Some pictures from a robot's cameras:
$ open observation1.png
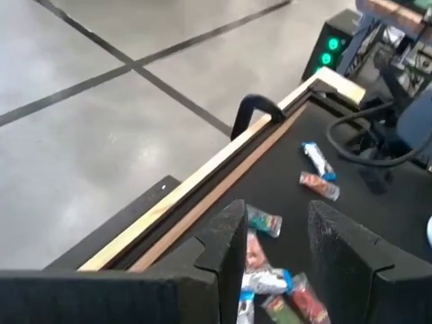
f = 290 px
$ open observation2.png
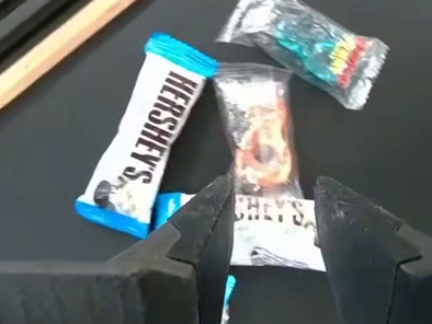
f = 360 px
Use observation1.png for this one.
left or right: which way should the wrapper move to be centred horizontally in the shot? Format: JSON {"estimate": "left"}
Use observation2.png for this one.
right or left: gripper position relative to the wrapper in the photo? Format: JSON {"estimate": "left"}
